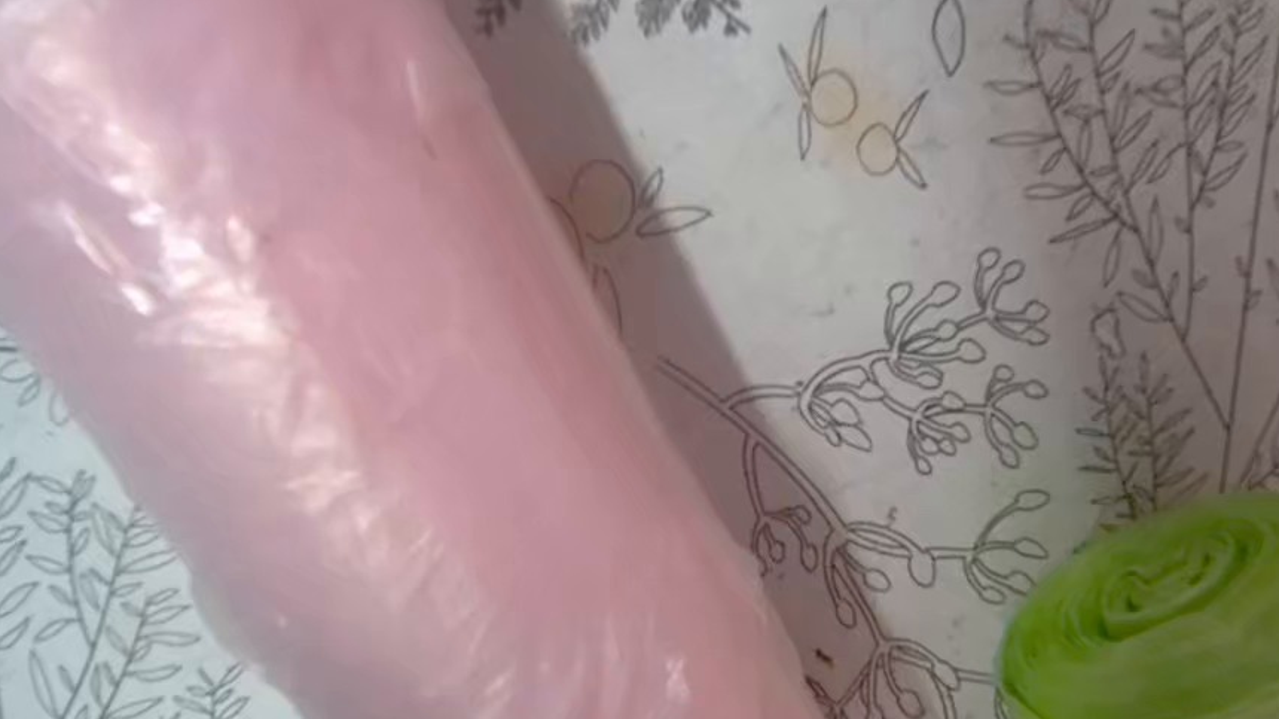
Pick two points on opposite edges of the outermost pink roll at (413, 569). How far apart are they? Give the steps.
True span ≈ 4.8 cm
Endpoints: (264, 667), (651, 414)
Span in pixels = sqrt((651 - 264)^2 + (667 - 414)^2) = 462 px
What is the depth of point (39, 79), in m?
0.084
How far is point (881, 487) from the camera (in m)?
0.153
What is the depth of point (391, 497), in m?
0.097
